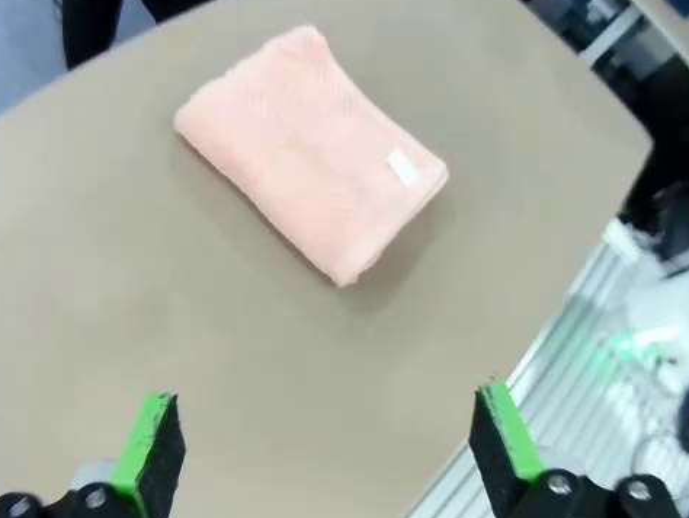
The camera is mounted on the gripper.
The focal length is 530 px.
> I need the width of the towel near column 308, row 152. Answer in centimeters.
24.2 centimeters
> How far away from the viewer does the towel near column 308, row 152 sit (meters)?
0.520 meters
